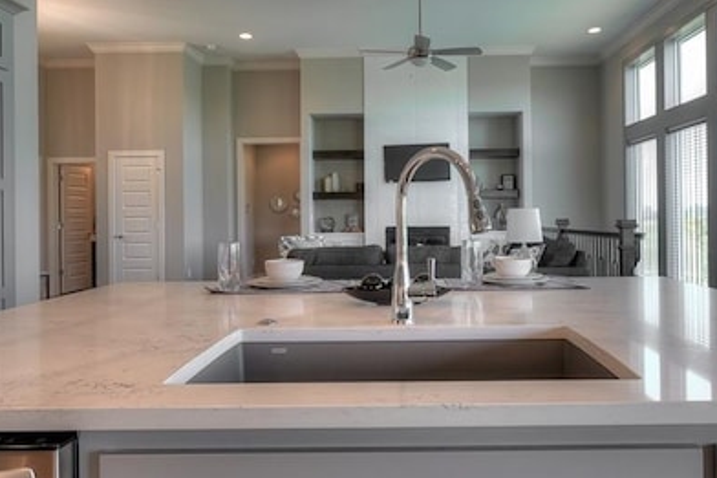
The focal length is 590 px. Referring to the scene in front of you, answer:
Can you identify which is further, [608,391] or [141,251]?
[141,251]

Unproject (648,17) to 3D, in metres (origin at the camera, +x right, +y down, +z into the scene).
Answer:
(3.36, -2.57, 6.47)

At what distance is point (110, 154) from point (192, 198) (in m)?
1.10

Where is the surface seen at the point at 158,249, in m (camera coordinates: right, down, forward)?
(-2.49, 0.12, 7.60)

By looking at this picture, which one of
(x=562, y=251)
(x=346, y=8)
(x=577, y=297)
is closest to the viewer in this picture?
(x=577, y=297)

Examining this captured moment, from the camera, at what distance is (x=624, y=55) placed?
24.6 ft

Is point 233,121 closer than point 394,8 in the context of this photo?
No

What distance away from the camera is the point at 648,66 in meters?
7.16

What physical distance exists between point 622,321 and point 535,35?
680 centimetres

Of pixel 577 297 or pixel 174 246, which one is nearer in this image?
pixel 577 297

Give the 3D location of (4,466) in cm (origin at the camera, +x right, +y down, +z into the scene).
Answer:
(-44, 28, 78)

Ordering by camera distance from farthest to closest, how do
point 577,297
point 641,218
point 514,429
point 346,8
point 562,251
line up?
1. point 641,218
2. point 346,8
3. point 562,251
4. point 577,297
5. point 514,429

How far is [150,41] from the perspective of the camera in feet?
24.0

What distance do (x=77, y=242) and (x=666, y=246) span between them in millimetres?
8016

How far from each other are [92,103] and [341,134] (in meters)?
3.49

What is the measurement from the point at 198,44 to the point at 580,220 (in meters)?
5.87

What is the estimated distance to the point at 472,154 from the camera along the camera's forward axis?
26.9ft

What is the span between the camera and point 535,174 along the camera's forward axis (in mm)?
8574

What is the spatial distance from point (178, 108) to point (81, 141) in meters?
1.88

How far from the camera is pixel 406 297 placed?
54.3 inches

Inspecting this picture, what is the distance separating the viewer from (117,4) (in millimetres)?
5981

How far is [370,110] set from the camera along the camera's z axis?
7.94m

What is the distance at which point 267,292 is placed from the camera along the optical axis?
194 centimetres
